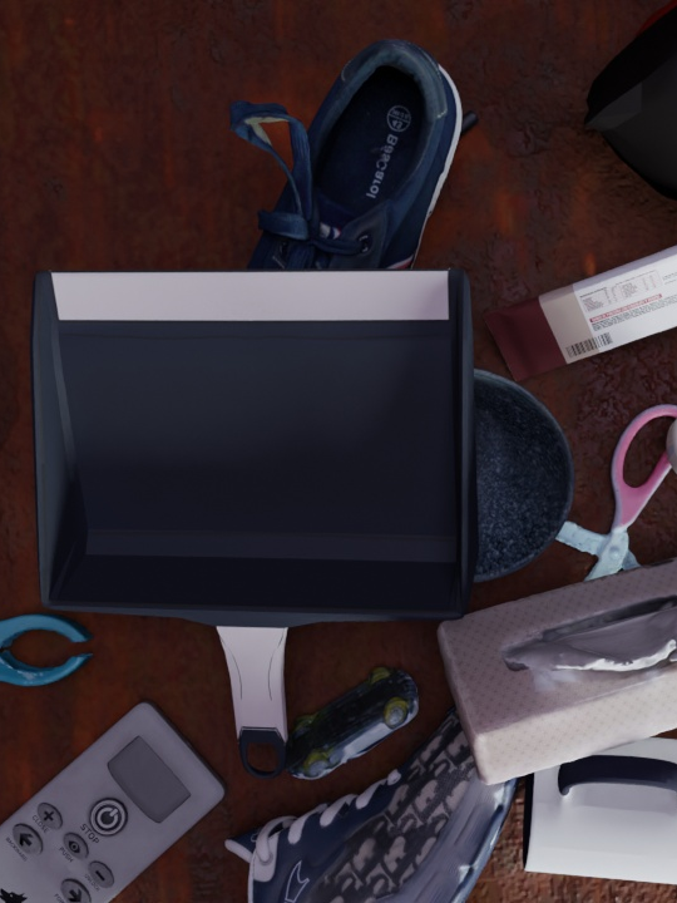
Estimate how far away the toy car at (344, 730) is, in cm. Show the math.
Edges: (286, 767), (415, 682)
Real span ≈ 9.0 cm
Apparent span = √((415 - 286)² + (767 - 682)²) = 154 px
Focal length ≈ 1150 px
Distance from the camera = focal length · real span / apparent span = 1150 · 9.0 / 154 = 67.2 cm
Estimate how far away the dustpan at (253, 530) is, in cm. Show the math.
Edges: (256, 272), (256, 774)
Real span ≈ 27.3 cm
Apparent span = 774 - 272 = 502 px
Distance from the camera = focal length · real span / apparent span = 1150 · 27.3 / 502 = 62.5 cm
